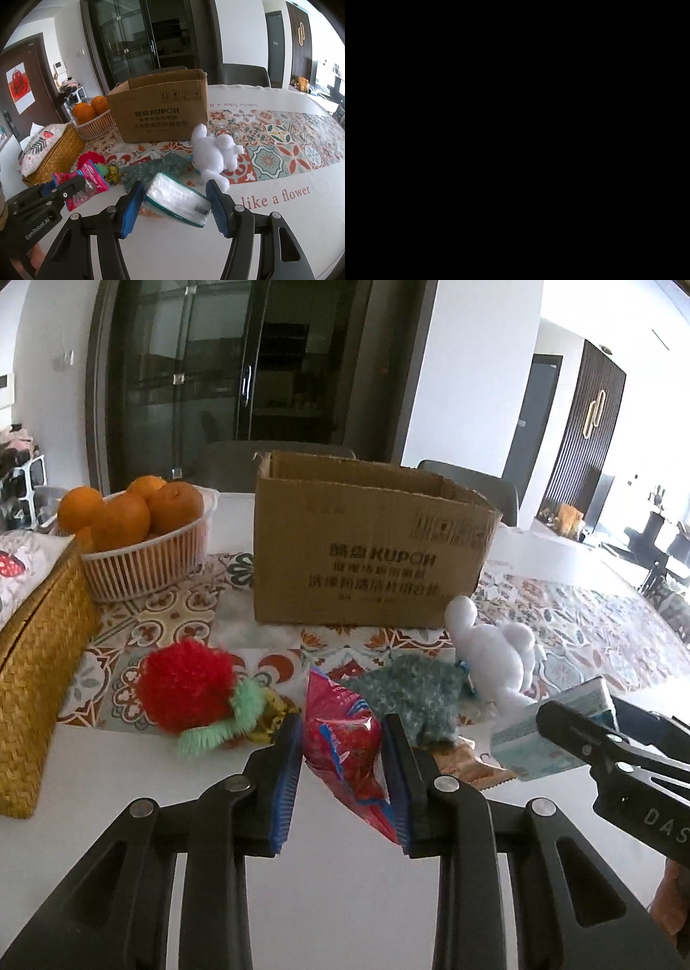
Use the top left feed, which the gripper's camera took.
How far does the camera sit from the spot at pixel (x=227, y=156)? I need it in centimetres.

22 centimetres

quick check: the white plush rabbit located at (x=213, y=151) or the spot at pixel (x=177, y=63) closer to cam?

the white plush rabbit located at (x=213, y=151)

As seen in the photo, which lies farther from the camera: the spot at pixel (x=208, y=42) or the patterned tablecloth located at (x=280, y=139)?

the spot at pixel (x=208, y=42)

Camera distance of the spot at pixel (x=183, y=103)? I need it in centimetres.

26 centimetres

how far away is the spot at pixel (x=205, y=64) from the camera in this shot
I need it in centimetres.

140 centimetres

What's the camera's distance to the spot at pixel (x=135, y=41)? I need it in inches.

45 inches

